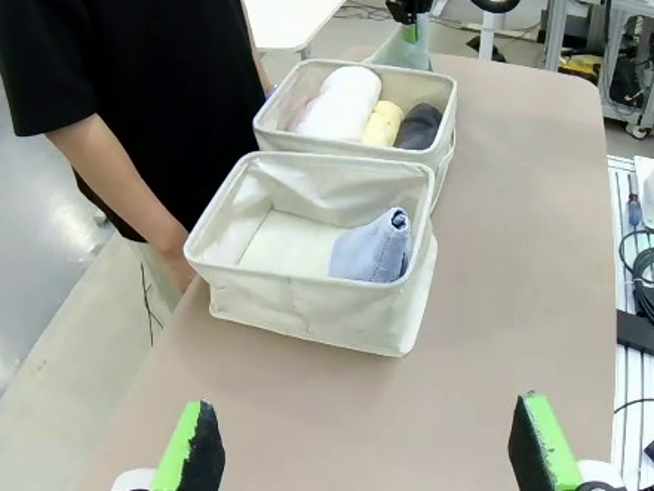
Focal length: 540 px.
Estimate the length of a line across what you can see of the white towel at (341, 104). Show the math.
Real span: about 8.5 cm
Edge pixels: (320, 95), (369, 116)
Apparent span = sqrt((369 - 320)^2 + (116 - 95)^2) = 53 px
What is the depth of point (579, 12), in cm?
283.3
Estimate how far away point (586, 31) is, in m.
2.829
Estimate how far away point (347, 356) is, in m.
0.667
